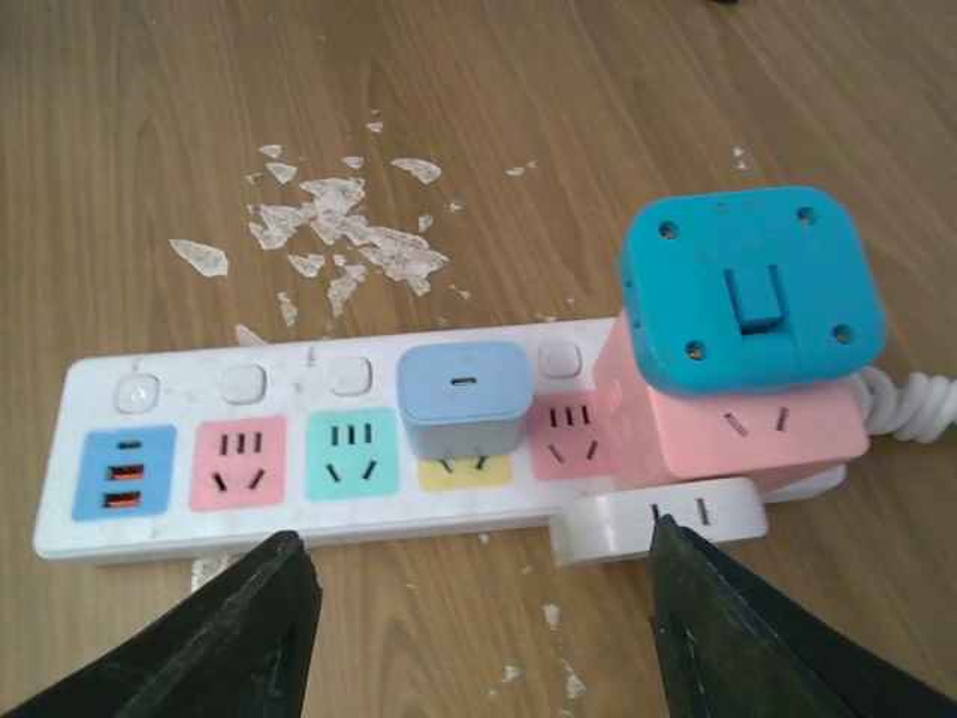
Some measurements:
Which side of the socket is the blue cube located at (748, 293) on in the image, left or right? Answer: right
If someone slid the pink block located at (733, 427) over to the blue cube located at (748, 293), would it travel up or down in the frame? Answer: up
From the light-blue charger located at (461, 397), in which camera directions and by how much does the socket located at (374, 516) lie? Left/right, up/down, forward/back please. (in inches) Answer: left 1.3; down 1.8; forward 1.0
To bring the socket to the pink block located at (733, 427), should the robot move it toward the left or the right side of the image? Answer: right
